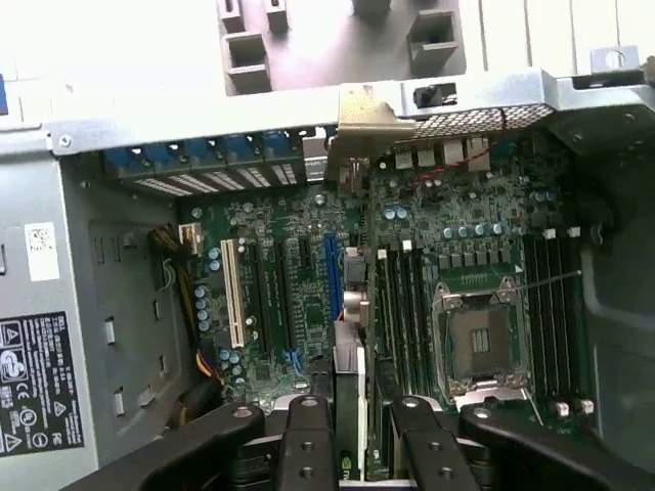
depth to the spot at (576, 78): 20.0 cm.
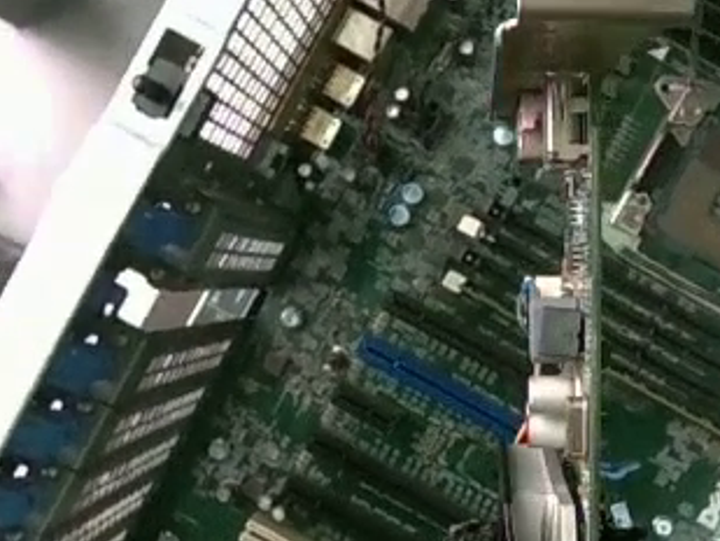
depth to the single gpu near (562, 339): 15.2 cm.
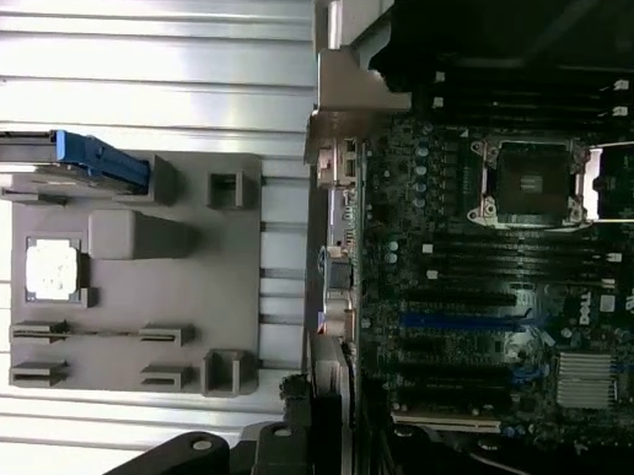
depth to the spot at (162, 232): 33.9 cm.
